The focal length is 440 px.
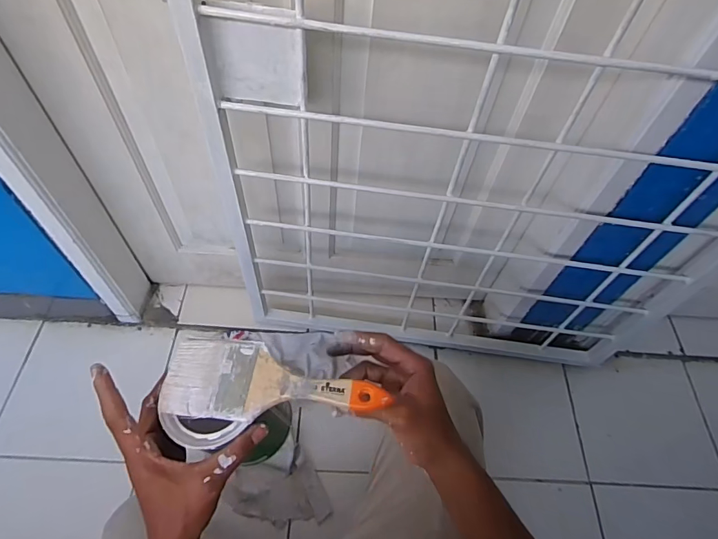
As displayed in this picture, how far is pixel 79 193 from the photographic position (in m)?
0.773

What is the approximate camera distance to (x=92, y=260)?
2.644ft

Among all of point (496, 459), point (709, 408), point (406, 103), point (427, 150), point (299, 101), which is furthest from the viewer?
point (709, 408)

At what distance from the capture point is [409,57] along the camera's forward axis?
0.560 metres

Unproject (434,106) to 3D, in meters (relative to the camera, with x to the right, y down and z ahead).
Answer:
(0.105, -0.227, 0.609)

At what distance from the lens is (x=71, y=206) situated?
0.779 meters

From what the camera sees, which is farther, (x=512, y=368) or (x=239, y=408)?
(x=512, y=368)

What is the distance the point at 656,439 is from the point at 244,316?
0.978m

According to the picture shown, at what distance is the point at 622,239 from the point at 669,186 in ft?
0.338

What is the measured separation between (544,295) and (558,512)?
435mm

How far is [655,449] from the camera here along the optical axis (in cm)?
97.5

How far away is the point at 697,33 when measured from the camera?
45.0 cm

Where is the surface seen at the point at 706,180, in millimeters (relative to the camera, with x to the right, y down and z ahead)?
(438, -112, 552)

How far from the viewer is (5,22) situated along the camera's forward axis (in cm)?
53.1

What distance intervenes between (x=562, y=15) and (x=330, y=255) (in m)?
0.571

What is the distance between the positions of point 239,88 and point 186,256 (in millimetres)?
515

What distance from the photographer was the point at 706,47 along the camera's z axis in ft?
1.480

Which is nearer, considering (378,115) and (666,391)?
(378,115)

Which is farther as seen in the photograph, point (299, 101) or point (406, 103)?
point (406, 103)

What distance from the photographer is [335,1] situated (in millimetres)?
514

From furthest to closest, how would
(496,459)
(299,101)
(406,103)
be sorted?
1. (496,459)
2. (406,103)
3. (299,101)

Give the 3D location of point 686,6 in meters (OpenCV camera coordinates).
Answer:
(0.346, -0.278, 0.463)

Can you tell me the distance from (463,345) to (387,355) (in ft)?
1.981
